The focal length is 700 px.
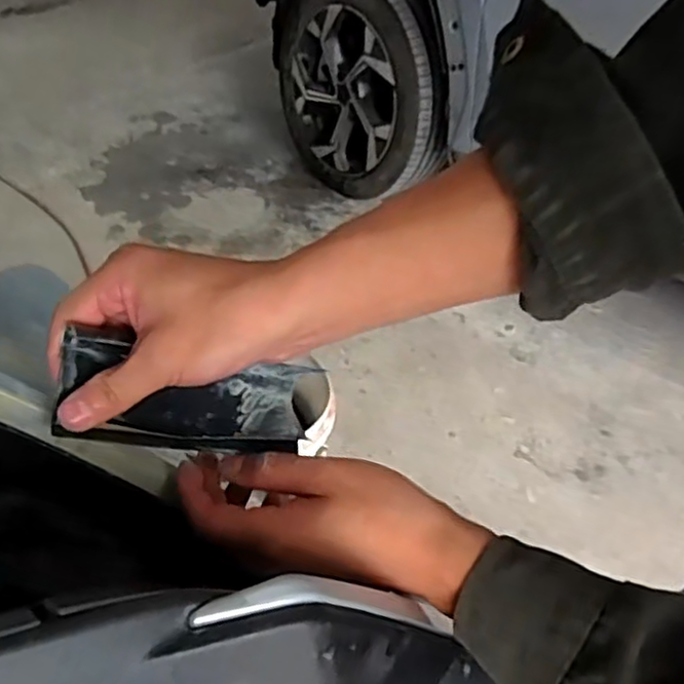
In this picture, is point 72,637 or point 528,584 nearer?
point 72,637

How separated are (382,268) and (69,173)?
2.488 metres

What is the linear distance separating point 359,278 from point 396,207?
0.113 feet

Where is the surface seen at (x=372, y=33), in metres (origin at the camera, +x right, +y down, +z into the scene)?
(0.068, -0.887, 2.186)

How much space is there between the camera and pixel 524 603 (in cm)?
30.3

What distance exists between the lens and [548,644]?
0.976 ft

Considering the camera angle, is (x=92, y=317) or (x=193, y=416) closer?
(x=92, y=317)

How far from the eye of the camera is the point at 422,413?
1780 millimetres

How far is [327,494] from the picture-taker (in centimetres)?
33.5

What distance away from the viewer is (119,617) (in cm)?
19.3

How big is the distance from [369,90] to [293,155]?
1.734ft

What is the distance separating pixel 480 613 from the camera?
31.2cm

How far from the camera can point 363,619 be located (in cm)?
24.6

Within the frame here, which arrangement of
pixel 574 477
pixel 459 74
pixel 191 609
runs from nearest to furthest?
1. pixel 191 609
2. pixel 574 477
3. pixel 459 74

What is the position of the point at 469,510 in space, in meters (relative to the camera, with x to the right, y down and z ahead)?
(0.277, 0.385, 1.589)

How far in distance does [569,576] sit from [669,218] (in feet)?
0.513

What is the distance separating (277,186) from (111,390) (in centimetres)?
233.0

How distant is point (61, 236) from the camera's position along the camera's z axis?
2.177 m

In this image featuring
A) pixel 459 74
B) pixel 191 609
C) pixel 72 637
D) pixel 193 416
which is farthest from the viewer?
pixel 459 74

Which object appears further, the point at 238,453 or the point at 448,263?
the point at 238,453

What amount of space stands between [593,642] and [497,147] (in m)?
0.210

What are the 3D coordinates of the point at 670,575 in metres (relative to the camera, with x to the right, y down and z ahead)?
(0.658, 0.487, 1.500)

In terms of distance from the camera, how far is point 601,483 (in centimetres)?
168.7
